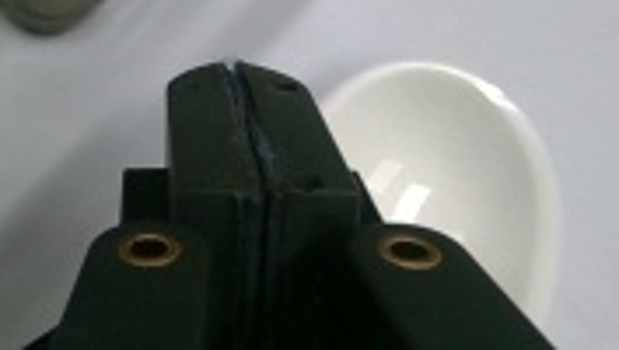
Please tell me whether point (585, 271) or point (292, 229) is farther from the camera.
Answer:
Point (585, 271) is the more distant one.
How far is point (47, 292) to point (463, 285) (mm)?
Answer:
Around 76mm, point to point.
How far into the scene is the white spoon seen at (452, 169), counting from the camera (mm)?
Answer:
The depth is 148mm.
